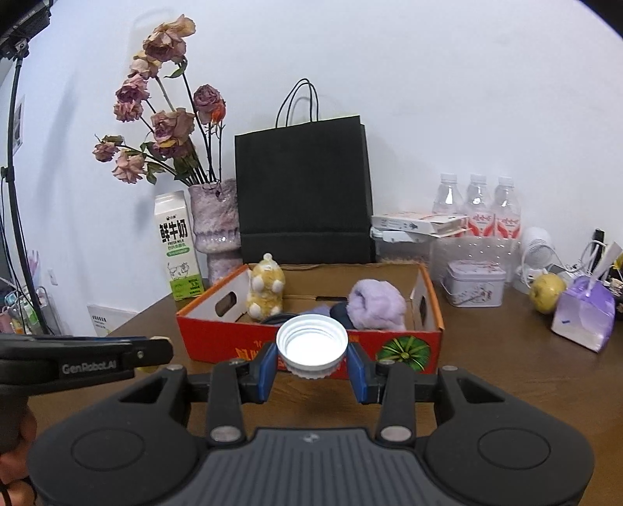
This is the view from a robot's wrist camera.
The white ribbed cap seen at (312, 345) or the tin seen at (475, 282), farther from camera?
tin

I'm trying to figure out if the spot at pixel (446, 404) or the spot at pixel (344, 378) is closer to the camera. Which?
spot at pixel (446, 404)

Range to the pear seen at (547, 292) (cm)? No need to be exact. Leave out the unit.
36

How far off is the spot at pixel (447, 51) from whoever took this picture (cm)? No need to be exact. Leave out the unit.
40

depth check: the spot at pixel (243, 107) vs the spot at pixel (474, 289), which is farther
spot at pixel (243, 107)

